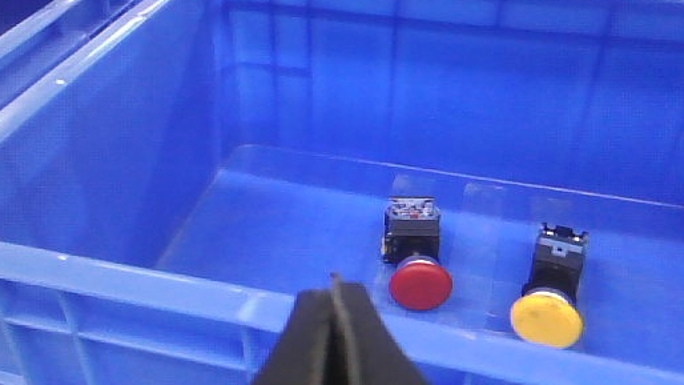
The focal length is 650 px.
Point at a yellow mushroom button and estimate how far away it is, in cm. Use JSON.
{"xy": [543, 317], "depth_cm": 35.5}
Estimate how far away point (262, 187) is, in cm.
48.5
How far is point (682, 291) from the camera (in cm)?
40.2
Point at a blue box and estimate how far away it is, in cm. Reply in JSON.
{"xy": [209, 161], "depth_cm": 48.5}
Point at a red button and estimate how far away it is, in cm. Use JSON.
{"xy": [422, 284], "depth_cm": 38.0}
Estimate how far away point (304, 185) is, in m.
0.486
